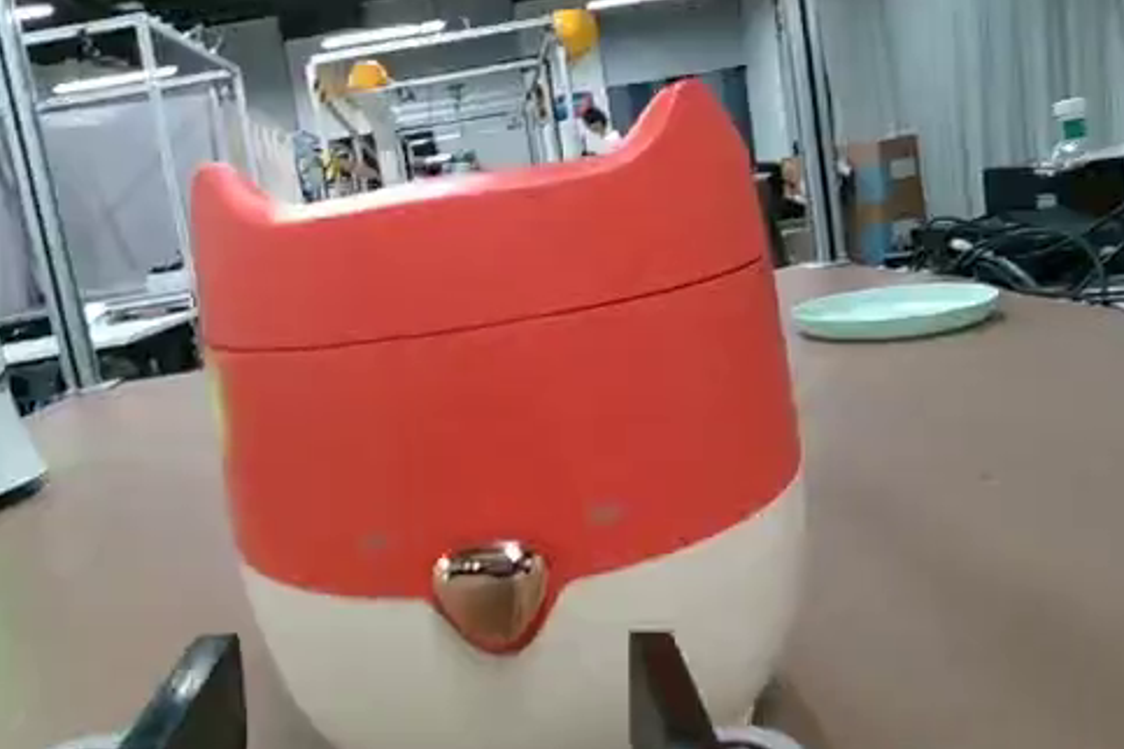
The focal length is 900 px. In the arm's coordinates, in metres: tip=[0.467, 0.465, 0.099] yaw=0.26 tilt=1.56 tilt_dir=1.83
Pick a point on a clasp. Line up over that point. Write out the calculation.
Clasp: at (489, 594)
Spot straight below the gripper: below the picture
Error right in the picture ≈ 0.007 m
Error up in the picture ≈ 0.045 m
Picture right, in the arm's axes = (cos(yaw), sin(yaw)) = (cos(0.26), sin(0.26)) = (0.966, 0.257)
Picture up, in the arm's axes = (-sin(yaw), cos(yaw)) = (-0.257, 0.966)
Move = error right × picture right + error up × picture up = 0.007 × (0.966, 0.257) + 0.045 × (-0.257, 0.966) = (-0.005, 0.045) m
New position = tip + move = (0.467, 0.465) + (-0.005, 0.045) = (0.462, 0.510) m
Distance to move = √((-0.005)² + 0.045²) = 0.045 m
Lined up before the move (within 0.02 m)? 0.045 ≥ 0.02, so no
